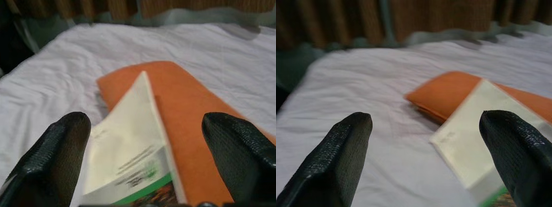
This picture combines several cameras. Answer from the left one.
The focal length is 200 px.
Work out how far the book at [124, 153] is from the camera's viewpoint.
(a) 26.7 inches (b) 12.1 inches
Answer:
(b)
Work out how far the spot at pixel [194, 187] is from the camera's viewpoint.
(a) 8.5 inches (b) 14.6 inches (c) 25.1 inches
Answer:
(a)
Work out how far the spot at pixel [191, 82] is from the camera's viewpoint.
(a) 3.3 inches (b) 5.6 inches (c) 9.7 inches (d) 16.6 inches
Answer:
(d)
Work out how far the spot at pixel [179, 102] is from the camera's viewpoint.
(a) 26.0 inches (b) 14.0 inches (c) 90.6 inches (d) 48.6 inches
Answer:
(b)
